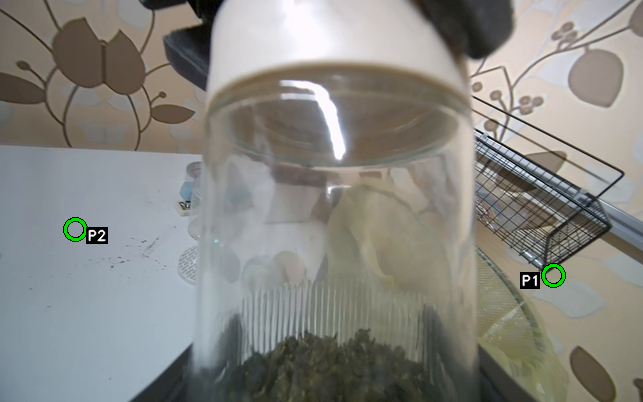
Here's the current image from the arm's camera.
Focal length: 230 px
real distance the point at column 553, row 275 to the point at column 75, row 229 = 86.1 centimeters
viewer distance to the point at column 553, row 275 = 40.2 centimeters
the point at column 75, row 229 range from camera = 40.3 centimeters
